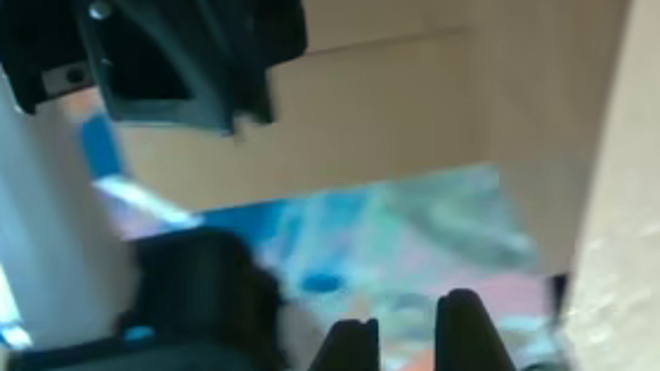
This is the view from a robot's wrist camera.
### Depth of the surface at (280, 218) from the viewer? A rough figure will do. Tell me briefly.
From the viewpoint of this photo, the surface at (280, 218) is 44 inches away.

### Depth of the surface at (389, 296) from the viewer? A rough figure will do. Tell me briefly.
From the viewpoint of this photo, the surface at (389, 296) is 46 inches away.

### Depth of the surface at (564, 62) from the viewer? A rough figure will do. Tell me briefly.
From the viewpoint of this photo, the surface at (564, 62) is 24 inches away.

